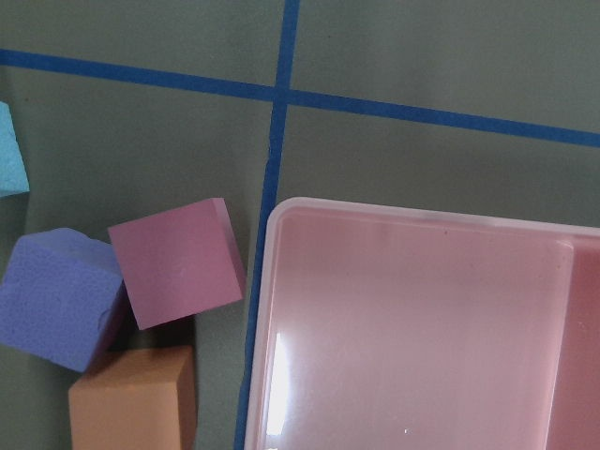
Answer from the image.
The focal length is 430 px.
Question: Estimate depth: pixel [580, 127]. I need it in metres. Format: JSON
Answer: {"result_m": 0.322}

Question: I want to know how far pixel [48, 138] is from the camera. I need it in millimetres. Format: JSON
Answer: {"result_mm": 284}

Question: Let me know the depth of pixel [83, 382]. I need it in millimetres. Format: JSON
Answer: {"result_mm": 252}

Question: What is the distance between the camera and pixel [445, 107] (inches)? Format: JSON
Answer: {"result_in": 12.2}

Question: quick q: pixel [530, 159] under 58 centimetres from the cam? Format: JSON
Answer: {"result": true}

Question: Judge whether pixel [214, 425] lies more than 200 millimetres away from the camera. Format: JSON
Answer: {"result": true}

